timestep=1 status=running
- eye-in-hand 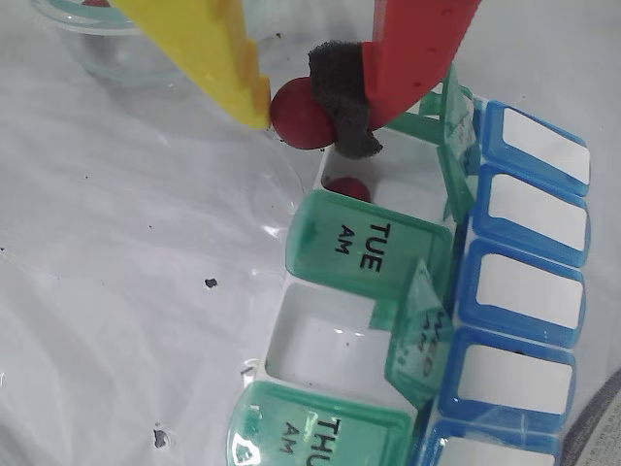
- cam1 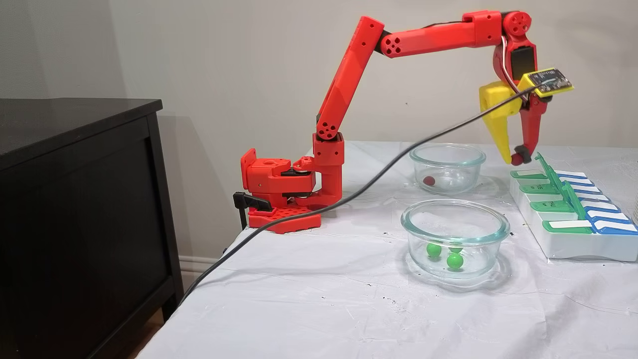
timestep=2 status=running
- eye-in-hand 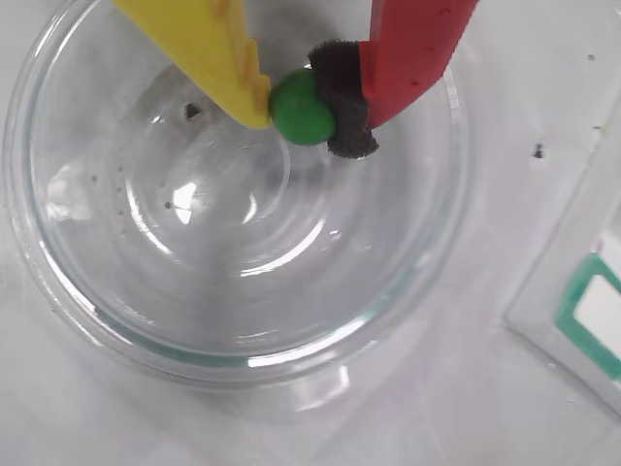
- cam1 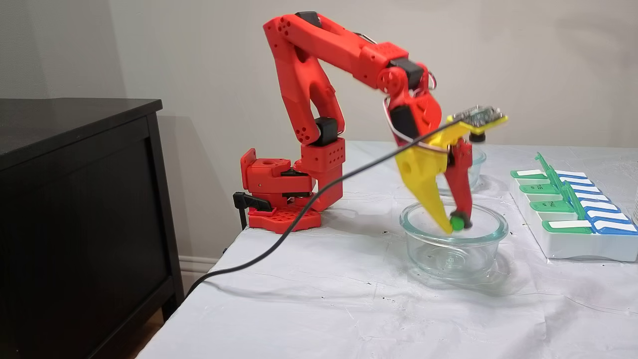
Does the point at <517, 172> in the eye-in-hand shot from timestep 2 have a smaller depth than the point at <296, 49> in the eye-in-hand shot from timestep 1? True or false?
true
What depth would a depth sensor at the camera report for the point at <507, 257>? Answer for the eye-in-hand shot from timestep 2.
13.3 cm
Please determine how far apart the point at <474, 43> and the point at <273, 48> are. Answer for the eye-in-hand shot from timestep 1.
12.8 cm
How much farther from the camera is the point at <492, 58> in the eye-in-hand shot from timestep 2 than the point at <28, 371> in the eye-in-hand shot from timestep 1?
2.5 cm
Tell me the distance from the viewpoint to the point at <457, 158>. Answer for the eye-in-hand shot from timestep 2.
14.3 cm
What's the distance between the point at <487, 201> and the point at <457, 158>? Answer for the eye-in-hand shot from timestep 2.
3.0 cm
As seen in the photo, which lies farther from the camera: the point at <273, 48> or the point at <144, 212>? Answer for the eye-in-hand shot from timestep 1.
the point at <273, 48>
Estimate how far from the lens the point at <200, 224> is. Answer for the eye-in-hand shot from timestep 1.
13.9 cm
